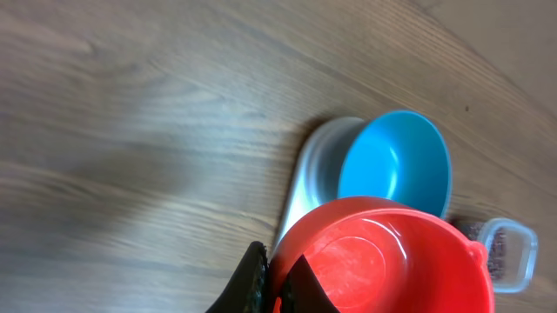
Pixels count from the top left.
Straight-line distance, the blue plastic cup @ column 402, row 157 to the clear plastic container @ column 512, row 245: 35.6 centimeters.
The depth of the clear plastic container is 52.6 centimeters.
